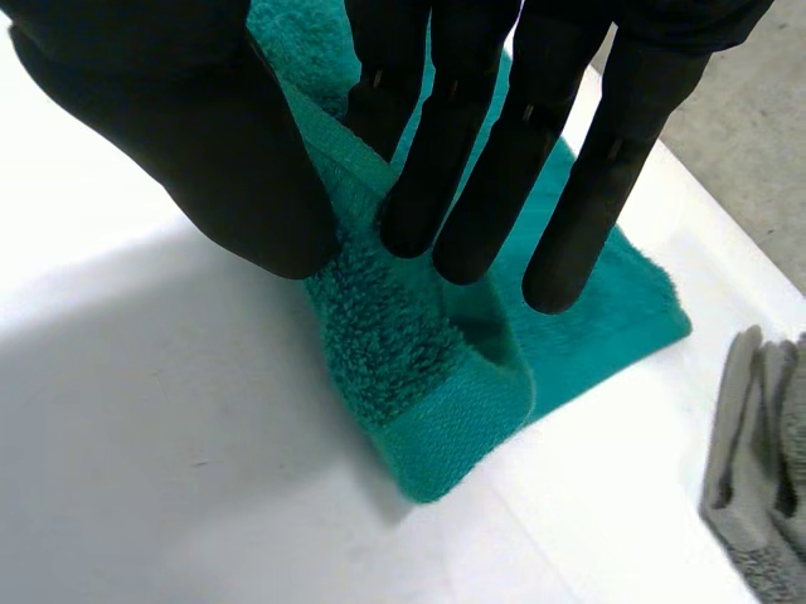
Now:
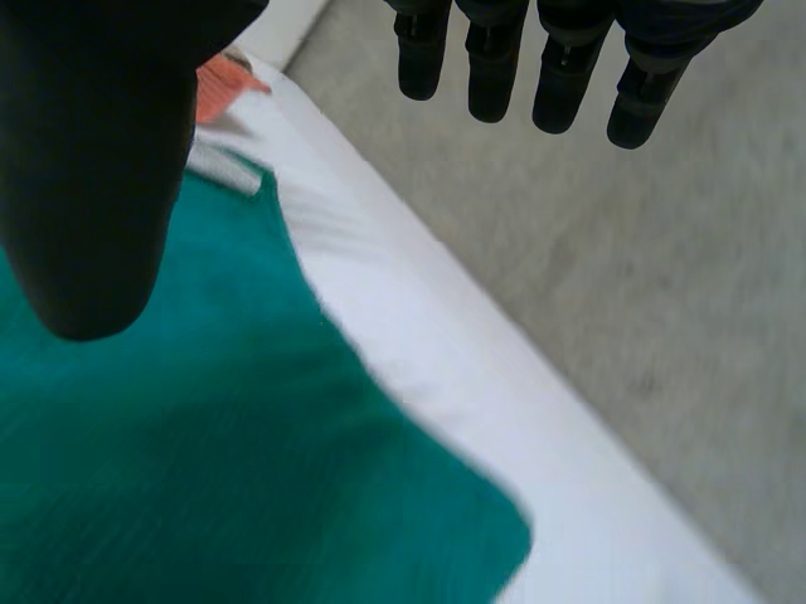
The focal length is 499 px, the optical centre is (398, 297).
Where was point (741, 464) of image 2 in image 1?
[789, 138]
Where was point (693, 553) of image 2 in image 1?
[720, 224]
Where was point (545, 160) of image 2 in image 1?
out of view
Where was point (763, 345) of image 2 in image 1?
out of view
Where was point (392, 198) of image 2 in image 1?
out of view
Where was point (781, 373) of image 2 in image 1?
out of view
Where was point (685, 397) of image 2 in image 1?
[739, 72]
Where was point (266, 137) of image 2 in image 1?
out of view
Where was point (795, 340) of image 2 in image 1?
out of view
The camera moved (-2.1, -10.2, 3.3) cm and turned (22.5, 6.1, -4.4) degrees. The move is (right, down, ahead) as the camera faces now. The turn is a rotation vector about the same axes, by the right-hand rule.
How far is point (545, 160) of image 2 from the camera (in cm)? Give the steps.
Same point in image 1: out of view, so can't triangulate
Estimated depth ≈ 64.6 cm
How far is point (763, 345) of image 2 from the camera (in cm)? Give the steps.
Same point in image 1: out of view, so can't triangulate
Estimated depth ≈ 51.8 cm
